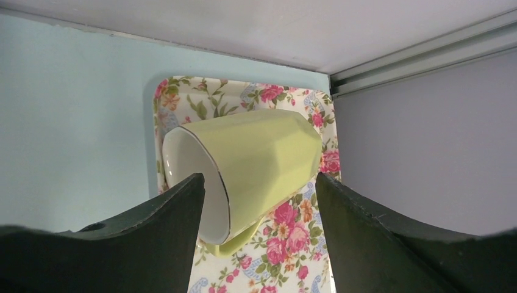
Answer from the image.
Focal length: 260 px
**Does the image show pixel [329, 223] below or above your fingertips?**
Below

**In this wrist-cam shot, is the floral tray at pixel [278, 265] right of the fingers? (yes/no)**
Yes

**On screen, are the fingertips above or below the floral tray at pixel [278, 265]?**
Above

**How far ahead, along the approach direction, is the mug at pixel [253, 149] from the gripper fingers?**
2.2 centimetres

